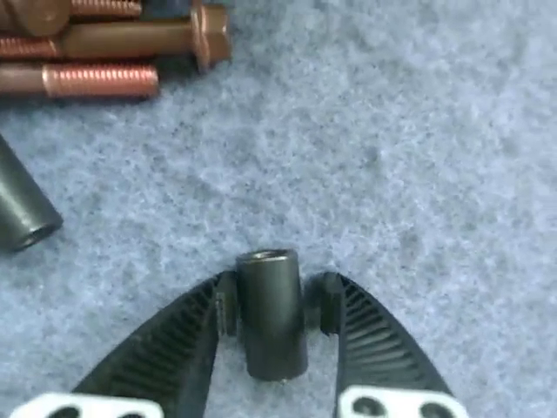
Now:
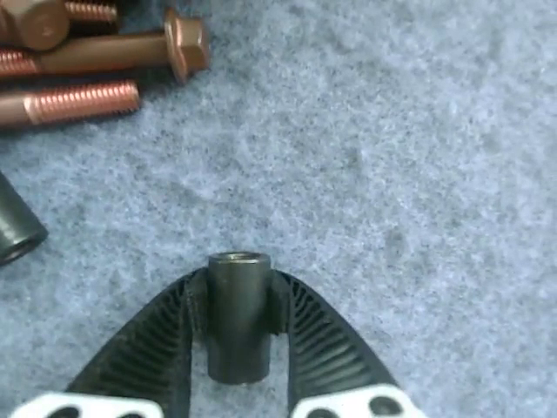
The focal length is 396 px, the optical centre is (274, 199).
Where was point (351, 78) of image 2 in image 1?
[373, 77]
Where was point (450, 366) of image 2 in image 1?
[457, 367]
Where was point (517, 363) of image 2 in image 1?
[523, 367]
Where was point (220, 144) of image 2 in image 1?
[239, 139]
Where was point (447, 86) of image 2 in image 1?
[469, 89]
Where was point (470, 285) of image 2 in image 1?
[481, 288]
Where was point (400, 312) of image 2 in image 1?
[411, 312]
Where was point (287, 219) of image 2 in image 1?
[303, 216]
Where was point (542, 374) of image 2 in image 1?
[547, 378]
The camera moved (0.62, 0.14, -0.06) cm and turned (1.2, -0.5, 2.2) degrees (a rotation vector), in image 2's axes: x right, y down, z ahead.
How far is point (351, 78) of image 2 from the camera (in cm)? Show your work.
In image 1: (373, 77)
Lens distortion: small
With the camera's turn undone = (373, 77) rotated by (-1.2, 0.5, -2.2) degrees = (371, 82)
Disparity in x = 371 − 351 = 20 px
Pixels from centre = 371 − 274 = 97 px
Depth = (focal length × move right − pixels from centre × move ahead) ÷ disparity = (396 × 0.62 − 97 × (-0.06)) ÷ 20 = (245.52 − (-5.82)) ÷ 20 = 251.34 ÷ 20 = 12.6 cm
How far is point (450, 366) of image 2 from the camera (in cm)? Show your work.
In image 1: (457, 367)
Lens distortion: small
With the camera's turn undone = (457, 367) rotated by (-1.2, 0.5, -2.2) degrees = (469, 370)
Disparity in x = 469 − 450 = 19 px
Pixels from centre = 469 − 274 = 195 px
Depth = (focal length × move right − pixels from centre × move ahead) ÷ disparity = (396 × 0.62 − 195 × (-0.06)) ÷ 19 = (245.52 − (-11.7)) ÷ 19 = 257.22 ÷ 19 = 13.5 cm
